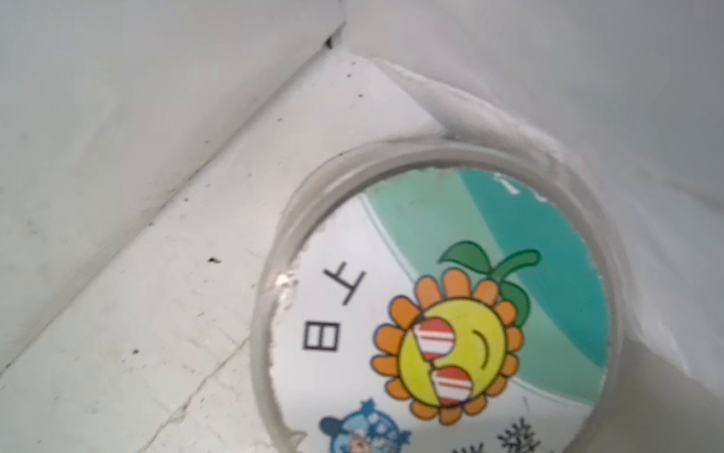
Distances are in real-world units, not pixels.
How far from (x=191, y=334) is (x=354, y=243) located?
0.252 feet

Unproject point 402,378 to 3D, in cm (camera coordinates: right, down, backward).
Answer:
(0.9, 3.4, -11.8)

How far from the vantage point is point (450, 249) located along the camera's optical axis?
0.384ft

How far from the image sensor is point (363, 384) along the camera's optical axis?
0.12m

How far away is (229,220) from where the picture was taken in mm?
164

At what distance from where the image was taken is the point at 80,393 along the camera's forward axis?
6.05 inches

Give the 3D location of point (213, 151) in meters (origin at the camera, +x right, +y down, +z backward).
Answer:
(-0.046, -0.022, -0.154)

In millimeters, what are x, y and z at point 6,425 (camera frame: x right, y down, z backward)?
(-113, 59, -151)

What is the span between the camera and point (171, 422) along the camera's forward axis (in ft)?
0.51

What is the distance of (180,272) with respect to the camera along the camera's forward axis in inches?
6.37

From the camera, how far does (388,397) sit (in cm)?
11.8

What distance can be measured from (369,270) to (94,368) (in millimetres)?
103

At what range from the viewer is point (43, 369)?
0.15 metres

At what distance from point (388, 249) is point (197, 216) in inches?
3.07

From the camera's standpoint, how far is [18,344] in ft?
0.49
